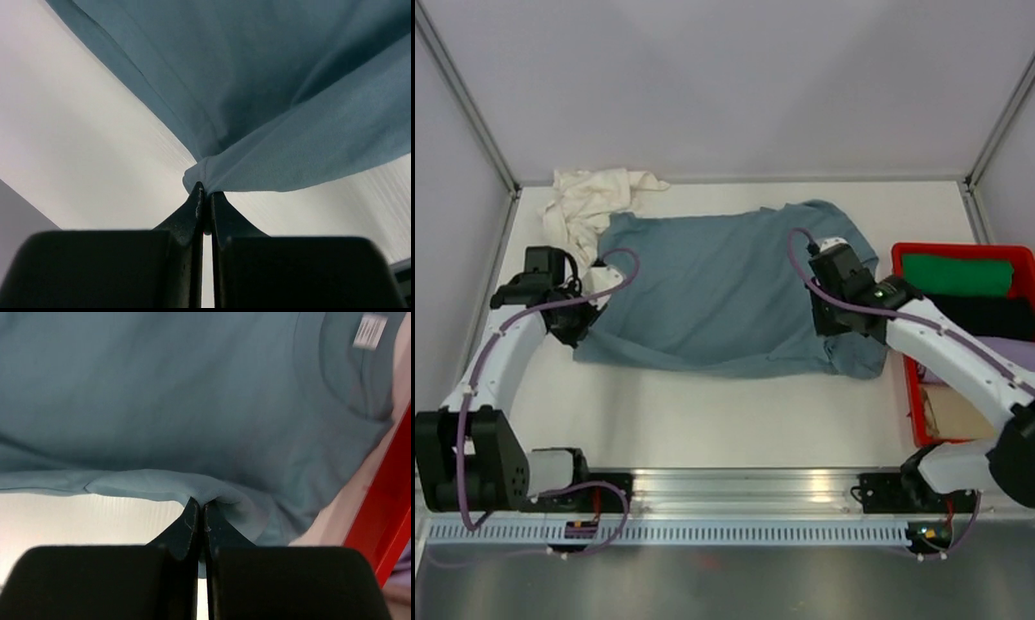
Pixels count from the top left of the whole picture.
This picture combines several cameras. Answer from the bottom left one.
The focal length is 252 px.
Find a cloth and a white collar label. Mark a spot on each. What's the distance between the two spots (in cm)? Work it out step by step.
Cloth: pixel (193, 408), depth ≈ 25.5 cm
White collar label: pixel (371, 329), depth ≈ 23.2 cm
Offset in the image plane ≈ 18.0 cm
Depth offset = 25.5 - 23.2 = 2.3 cm
Straight-line distance = sqrt(offset in the image plane^2 + depth offset^2) = sqrt(18.0^2 + 2.3^2) = 18.1 cm
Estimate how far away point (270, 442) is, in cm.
26.3
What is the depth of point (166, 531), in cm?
9.2
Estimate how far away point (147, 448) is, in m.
0.267
